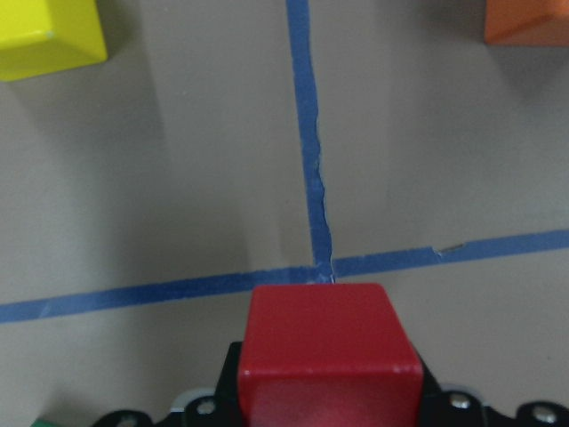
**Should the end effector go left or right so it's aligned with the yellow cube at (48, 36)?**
left

